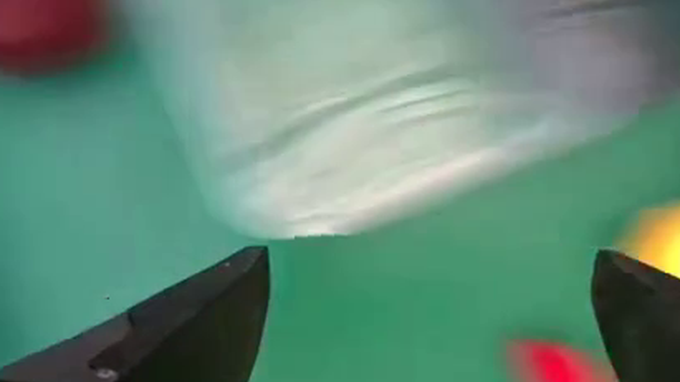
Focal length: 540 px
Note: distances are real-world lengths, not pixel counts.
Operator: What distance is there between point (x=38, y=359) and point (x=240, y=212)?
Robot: Around 19.1 centimeters.
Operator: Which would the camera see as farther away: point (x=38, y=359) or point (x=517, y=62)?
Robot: Point (x=517, y=62).
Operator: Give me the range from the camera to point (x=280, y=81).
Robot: Around 26.8 centimeters.
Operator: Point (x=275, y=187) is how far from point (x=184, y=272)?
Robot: Around 5.7 centimeters.
